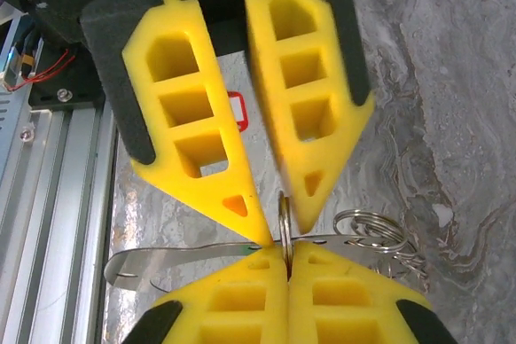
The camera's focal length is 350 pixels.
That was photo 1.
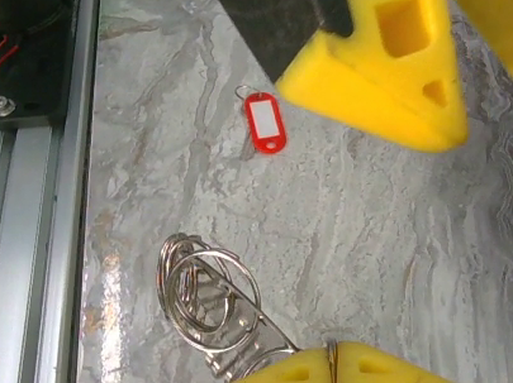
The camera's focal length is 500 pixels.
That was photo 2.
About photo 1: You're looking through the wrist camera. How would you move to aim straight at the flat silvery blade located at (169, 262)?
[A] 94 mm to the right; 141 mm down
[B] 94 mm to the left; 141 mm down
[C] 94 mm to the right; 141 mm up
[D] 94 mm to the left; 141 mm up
[B] 94 mm to the left; 141 mm down
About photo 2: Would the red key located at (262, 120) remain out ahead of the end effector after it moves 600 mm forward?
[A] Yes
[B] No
[B] No
